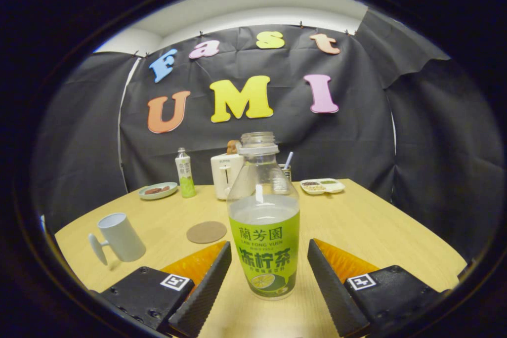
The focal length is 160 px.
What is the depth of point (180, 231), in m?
0.32
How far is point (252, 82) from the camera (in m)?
0.70
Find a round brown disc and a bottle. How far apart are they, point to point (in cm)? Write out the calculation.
Round brown disc: pixel (206, 232), depth ≈ 32.5 cm
Bottle: pixel (263, 205), depth ≈ 12.1 cm
Gap across the image ≈ 18.4 cm
Depth gap = 32.5 − 12.1 = 20.4 cm
Distance = √(gap across the image² + depth gap²) = √(18.4² + 20.4²) = 27.5 cm
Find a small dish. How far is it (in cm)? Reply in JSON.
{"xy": [316, 187], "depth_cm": 57.5}
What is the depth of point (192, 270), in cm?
8.4
